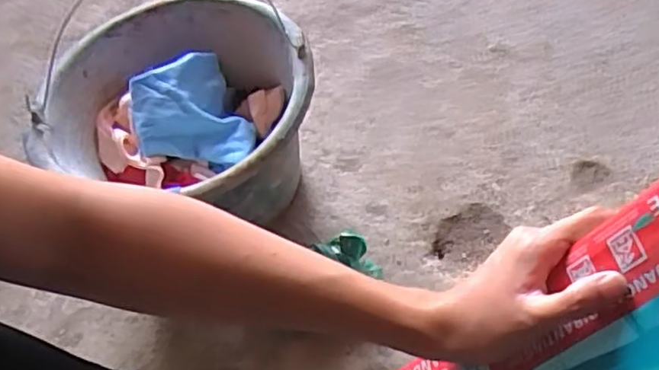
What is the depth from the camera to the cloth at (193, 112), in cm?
57.6
